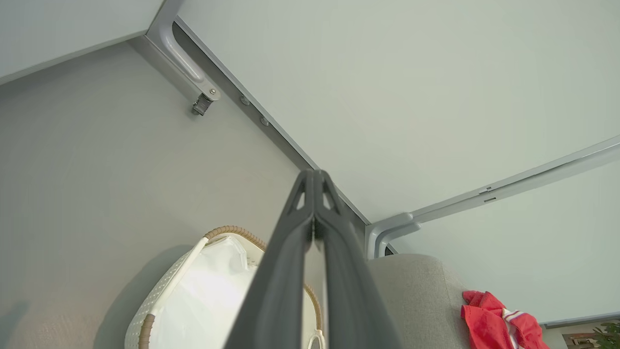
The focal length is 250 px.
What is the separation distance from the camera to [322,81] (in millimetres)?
660

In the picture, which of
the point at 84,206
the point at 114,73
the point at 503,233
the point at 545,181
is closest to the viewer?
the point at 84,206

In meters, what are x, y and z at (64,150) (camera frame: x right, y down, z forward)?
(-0.421, -0.040, 0.400)

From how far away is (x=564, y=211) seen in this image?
2.560 feet

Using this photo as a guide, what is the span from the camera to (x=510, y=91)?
0.590 metres

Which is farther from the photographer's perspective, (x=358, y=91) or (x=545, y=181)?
(x=545, y=181)

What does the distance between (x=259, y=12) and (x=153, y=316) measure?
63.4 centimetres

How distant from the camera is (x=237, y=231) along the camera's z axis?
0.428m

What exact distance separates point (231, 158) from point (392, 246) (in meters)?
0.761

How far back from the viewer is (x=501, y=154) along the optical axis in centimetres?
70.3

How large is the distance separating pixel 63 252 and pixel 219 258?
23.1 centimetres

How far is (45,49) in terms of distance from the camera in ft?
1.078

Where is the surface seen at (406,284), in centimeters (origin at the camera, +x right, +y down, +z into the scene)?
(24.2, 27.7, 63.6)

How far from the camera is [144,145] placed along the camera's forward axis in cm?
51.2

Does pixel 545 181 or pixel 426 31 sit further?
pixel 545 181

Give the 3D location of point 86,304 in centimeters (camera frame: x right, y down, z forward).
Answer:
(-33.2, 19.4, 35.4)

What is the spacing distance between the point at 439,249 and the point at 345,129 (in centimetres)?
66.5

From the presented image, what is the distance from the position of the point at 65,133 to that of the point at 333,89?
0.582m

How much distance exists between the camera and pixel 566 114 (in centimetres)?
59.7

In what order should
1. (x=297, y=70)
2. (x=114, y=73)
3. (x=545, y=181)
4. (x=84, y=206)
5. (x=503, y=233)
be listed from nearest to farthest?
(x=84, y=206) → (x=114, y=73) → (x=297, y=70) → (x=545, y=181) → (x=503, y=233)

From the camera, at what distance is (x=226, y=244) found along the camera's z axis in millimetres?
433

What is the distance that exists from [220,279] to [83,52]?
480mm

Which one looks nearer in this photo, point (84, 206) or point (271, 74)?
point (84, 206)
